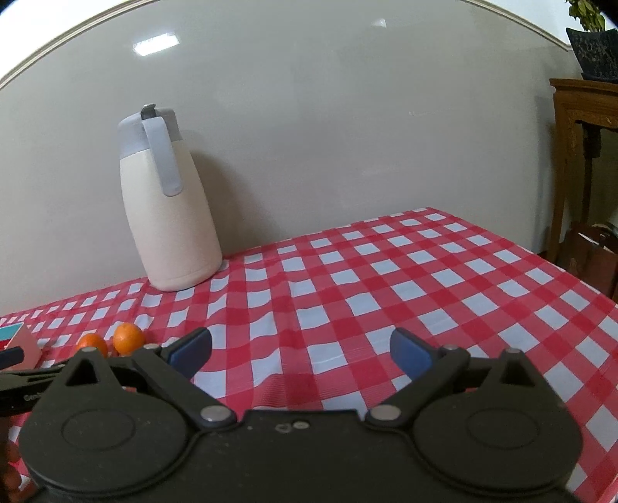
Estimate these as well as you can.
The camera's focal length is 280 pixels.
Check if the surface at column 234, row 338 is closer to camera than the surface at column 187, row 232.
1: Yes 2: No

1

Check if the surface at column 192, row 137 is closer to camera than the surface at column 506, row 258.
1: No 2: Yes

1

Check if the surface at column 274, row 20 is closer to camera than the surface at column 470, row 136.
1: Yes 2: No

1

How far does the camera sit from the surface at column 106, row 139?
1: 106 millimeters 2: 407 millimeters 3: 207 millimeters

2

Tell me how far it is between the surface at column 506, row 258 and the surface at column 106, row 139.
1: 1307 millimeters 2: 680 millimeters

2

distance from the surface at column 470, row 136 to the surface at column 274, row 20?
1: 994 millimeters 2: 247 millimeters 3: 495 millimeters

3

